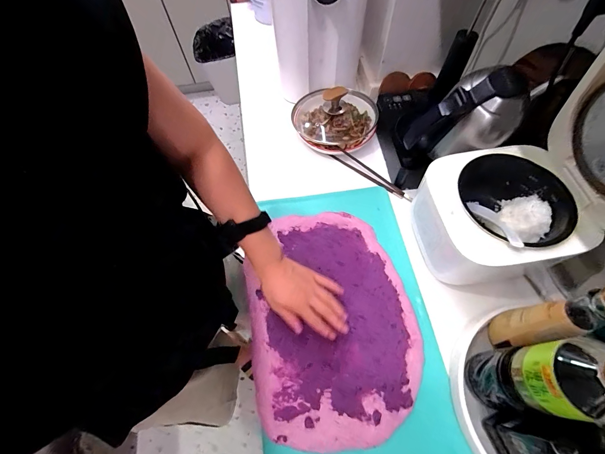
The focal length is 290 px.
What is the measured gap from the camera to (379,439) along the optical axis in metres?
0.44

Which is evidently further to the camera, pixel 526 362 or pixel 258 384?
pixel 258 384

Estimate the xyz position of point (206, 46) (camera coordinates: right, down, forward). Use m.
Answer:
(-0.374, -0.703, 1.139)

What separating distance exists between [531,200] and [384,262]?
28.4cm

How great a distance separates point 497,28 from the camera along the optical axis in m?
0.68

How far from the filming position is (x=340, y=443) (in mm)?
440

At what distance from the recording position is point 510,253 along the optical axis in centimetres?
42.2

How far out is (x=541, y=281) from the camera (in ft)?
1.73

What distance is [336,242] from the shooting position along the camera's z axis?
0.59 meters

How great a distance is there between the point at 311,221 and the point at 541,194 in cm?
42.2

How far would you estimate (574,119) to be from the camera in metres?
0.44

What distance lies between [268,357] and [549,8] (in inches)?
33.21

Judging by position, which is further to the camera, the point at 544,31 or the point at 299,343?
the point at 544,31

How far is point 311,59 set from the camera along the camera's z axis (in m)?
0.72

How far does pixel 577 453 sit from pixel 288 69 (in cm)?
85.4

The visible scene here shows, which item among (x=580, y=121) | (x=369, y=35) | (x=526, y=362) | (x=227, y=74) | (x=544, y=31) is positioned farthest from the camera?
(x=227, y=74)

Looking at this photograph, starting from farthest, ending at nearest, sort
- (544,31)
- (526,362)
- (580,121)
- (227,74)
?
(227,74) → (544,31) → (580,121) → (526,362)

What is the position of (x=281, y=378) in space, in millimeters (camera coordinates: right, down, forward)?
(-35, 252, 479)

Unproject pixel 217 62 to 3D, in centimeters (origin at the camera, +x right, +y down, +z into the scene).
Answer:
(-31.2, -60.6, 107.6)

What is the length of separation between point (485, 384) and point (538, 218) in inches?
11.30

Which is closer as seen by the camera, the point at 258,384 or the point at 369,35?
the point at 258,384

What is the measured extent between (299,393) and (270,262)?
0.22m

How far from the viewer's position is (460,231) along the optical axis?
1.470 ft
